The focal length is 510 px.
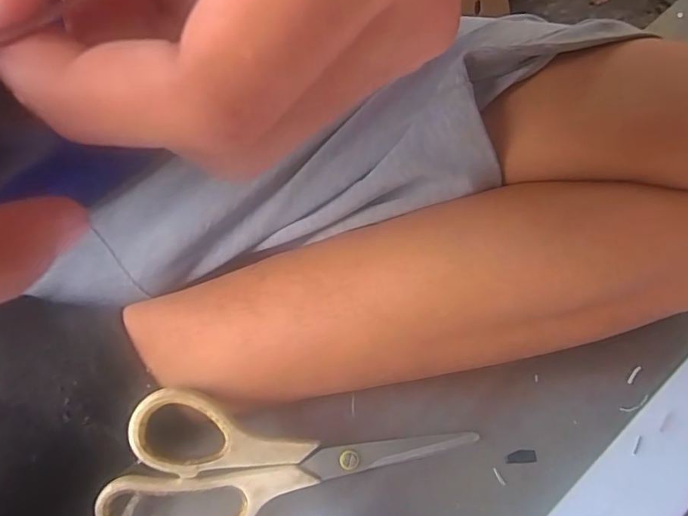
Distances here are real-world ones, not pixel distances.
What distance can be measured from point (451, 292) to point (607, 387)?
136mm

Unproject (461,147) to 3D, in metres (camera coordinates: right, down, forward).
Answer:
(0.059, -0.055, 0.250)

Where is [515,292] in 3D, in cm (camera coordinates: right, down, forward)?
(8.3, 1.7, 23.6)

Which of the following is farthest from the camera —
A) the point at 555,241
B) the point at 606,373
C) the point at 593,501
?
the point at 606,373

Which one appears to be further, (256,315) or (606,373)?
(606,373)

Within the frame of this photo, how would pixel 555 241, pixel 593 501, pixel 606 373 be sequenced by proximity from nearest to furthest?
1. pixel 555 241
2. pixel 593 501
3. pixel 606 373

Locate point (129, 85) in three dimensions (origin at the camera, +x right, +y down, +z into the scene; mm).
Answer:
(-31, -25, 82)

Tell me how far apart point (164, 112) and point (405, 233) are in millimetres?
184

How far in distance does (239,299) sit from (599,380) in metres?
0.219

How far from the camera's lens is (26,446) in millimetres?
251

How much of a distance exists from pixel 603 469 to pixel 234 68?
11.33 inches

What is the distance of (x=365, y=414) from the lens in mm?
290

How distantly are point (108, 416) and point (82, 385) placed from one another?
0.76 inches

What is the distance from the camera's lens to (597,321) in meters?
0.255

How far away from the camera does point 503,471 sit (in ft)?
0.891

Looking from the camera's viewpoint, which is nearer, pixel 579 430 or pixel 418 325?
pixel 418 325

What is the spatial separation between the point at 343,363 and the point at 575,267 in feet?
0.413

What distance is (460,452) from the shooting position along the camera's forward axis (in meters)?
0.276

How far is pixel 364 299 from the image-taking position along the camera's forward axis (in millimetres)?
255

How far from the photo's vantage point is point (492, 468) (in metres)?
0.273

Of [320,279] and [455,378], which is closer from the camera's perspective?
[320,279]

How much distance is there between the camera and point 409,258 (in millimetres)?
248

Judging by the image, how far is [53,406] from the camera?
0.260 m
